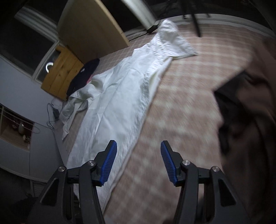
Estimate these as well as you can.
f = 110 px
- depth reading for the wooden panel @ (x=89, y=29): 38.7 cm
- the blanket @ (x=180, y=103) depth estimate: 19.3 cm
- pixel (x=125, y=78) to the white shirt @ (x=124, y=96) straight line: 5.3 cm
